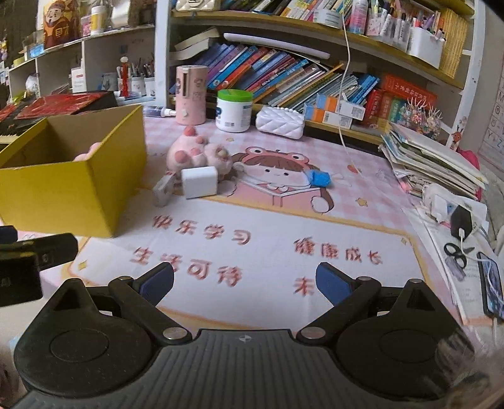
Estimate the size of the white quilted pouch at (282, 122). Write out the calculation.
Physical size ≈ 12.4 cm
Edge pixels: (256, 116), (304, 127)
Apparent size = √((304 - 256)² + (127 - 116)²) = 49 px
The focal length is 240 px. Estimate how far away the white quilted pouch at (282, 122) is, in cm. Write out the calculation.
Distance from the camera = focal length × physical size / apparent size = 240 × 12.4 / 49 = 60.7 cm
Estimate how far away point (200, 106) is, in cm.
58.1
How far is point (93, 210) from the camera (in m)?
0.247
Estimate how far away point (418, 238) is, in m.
0.345
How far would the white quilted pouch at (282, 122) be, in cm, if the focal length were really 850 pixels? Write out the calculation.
Distance from the camera = focal length × physical size / apparent size = 850 × 12.4 / 49 = 215.1 cm
